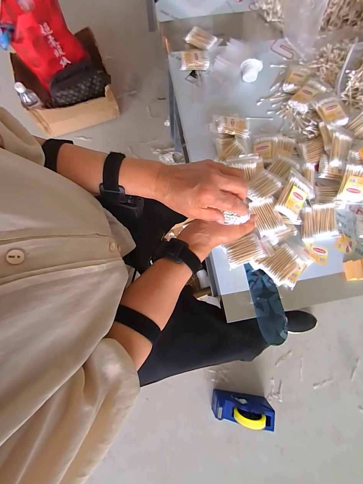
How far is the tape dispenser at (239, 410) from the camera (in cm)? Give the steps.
Edges: (211, 405), (275, 415)
Real size ≈ 22.9 cm
Size in pixels = √((275 - 211)² + (415 - 405)²) = 65 px
Focal length ≈ 220 px
Depth = focal length · real size / size in pixels = 220 · 22.9 / 65 = 77.5 cm
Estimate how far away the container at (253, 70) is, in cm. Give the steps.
Edges: (251, 58), (251, 82)
Real size ≈ 6.4 cm
Size in pixels = 82 - 58 = 24 px
Depth = focal length · real size / size in pixels = 220 · 6.4 / 24 = 58.7 cm
